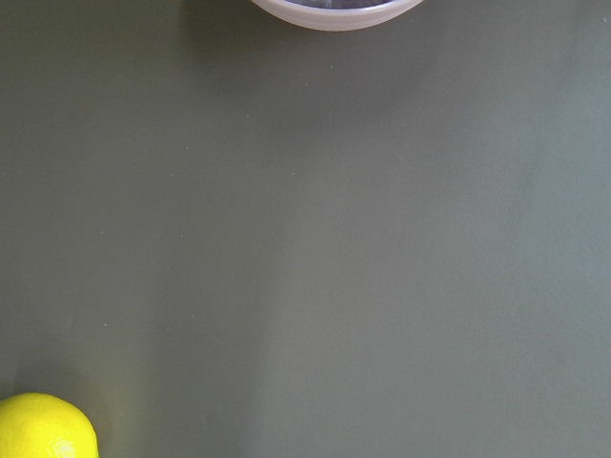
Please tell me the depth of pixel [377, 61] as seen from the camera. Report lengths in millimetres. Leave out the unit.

345

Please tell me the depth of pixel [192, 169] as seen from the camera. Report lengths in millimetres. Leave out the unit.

352

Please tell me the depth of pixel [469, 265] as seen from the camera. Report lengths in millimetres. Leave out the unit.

348

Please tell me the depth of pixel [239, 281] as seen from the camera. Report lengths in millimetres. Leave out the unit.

354

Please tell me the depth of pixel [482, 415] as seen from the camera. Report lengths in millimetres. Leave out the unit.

351

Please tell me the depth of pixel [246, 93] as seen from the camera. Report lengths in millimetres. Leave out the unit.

349

